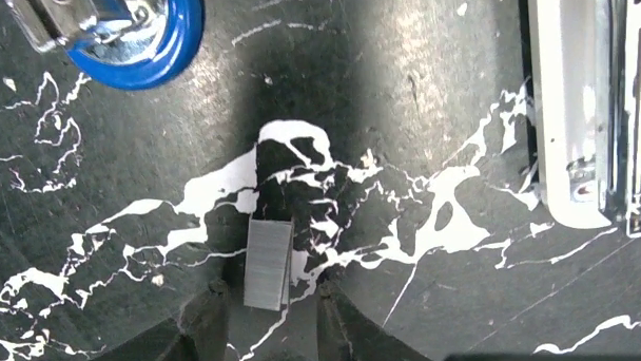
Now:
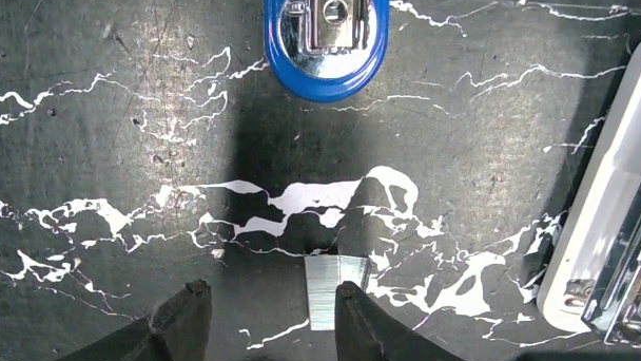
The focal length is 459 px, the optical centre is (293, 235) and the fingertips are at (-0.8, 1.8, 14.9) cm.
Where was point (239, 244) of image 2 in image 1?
[173, 263]
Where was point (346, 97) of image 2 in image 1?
[185, 67]
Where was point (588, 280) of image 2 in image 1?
[594, 154]
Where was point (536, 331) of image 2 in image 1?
[563, 239]
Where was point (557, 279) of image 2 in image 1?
[549, 169]
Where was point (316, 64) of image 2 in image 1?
[122, 49]
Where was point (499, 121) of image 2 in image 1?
[380, 6]
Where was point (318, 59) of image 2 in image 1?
[121, 43]
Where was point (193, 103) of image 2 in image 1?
[50, 145]
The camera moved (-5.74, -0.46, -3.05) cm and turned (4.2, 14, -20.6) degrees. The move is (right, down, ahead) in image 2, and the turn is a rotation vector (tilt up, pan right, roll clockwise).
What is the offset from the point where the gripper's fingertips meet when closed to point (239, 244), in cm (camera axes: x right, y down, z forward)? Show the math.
Same point in image 1: (173, 263)
Lens distortion: small
Without the rotation = (173, 263) rotated by (-4.2, -14, 20.6) degrees = (35, 231)
Disparity in x = 35 - 239 = -204 px
Pixels from centre = 35 - 293 = -258 px
Depth = (focal length * move right - pixels from centre * move ahead) / disparity = (459 * (-5.74) - (-258) * (-3.05)) / (-204) = (-2634.66 - 786.9) / (-204) = -3421.56 / (-204) = 16.8 cm
Right of the camera = (x - centre x) * depth / focal length = (239 - 293) * 16.8 / 459 = -2.0 cm
Down from the camera = (y - centre y) * depth / focal length = (244 - 235) * 16.8 / 459 = 0.3 cm
Offset = (right, down, depth) - fingertips = (-2.0, 0.3, 16.8) - (-0.8, 1.8, 14.9) = (-1.2, -1.5, 1.9) cm
Between the fingers? no
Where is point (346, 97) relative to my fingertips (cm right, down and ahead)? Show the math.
Same point in image 1: (185, 67)
Lens distortion: small
Without the rotation = (185, 67) rotated by (-4.2, -14, 20.6) degrees = (131, 44)
Disparity in x = 131 - 346 = -215 px
Pixels from centre = 131 - 293 = -162 px
Depth = (focal length * move right - pixels from centre * move ahead) / disparity = (459 * (-5.74) - (-162) * (-3.05)) / (-215) = (-2634.66 - 494.1) / (-215) = -3128.76 / (-215) = 14.6 cm
Right of the camera = (x - centre x) * depth / focal length = (346 - 293) * 14.6 / 459 = 1.7 cm
Down from the camera = (y - centre y) * depth / focal length = (97 - 235) * 14.6 / 459 = -4.4 cm
Offset = (right, down, depth) - fingertips = (1.7, -4.4, 14.6) - (-0.8, 1.8, 14.9) = (2.5, -6.2, -0.3) cm
Between the fingers? no
